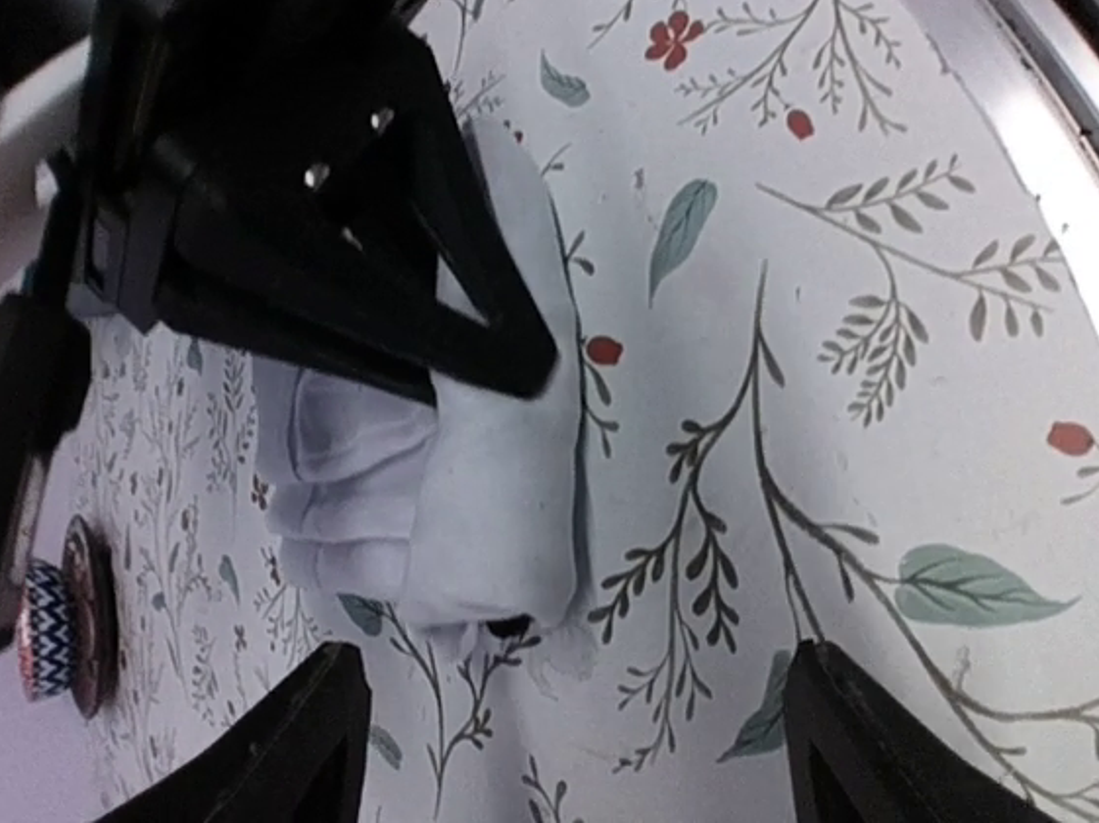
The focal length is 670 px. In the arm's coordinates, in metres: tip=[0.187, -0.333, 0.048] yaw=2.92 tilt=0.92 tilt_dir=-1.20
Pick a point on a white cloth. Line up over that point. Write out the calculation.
White cloth: at (428, 510)
Spot straight below the gripper: (704, 639)
Gap right in the image: about -0.045 m
Gap up in the image: about 0.028 m
Image right, in the arm's axes = (cos(yaw), sin(yaw)) = (cos(2.92), sin(2.92)) = (-0.976, 0.220)
Image up, in the arm's axes = (-sin(yaw), cos(yaw)) = (-0.220, -0.976)
Move = gap right * image right + gap up * image up = -0.045 * (-0.976, 0.220) + 0.028 * (-0.220, -0.976) = (0.038, -0.037) m
Target = tip + move = (0.187, -0.333) + (0.038, -0.037) = (0.225, -0.370) m
Length of the move = sqrt(0.038^2 + (-0.037)^2) = 0.053 m
Lined up to begin with (within 0.02 m)? 0.053 >= 0.02, so no
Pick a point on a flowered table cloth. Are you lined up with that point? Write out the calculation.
Flowered table cloth: at (862, 439)
Spot straight below the gripper: (704, 639)
Gap right in the image: about 0.035 m
Gap up in the image: about 0.039 m
Image right, in the arm's axes = (cos(yaw), sin(yaw)) = (cos(2.92), sin(2.92)) = (-0.976, 0.220)
Image up, in the arm's axes = (-sin(yaw), cos(yaw)) = (-0.220, -0.976)
Move = gap right * image right + gap up * image up = 0.035 * (-0.976, 0.220) + 0.039 * (-0.220, -0.976) = (-0.043, -0.030) m
Target = tip + move = (0.187, -0.333) + (-0.043, -0.030) = (0.144, -0.363) m
Length of the move = sqrt((-0.043)^2 + (-0.030)^2) = 0.052 m
Lined up (within 0.02 m)? 0.052 >= 0.02, so no
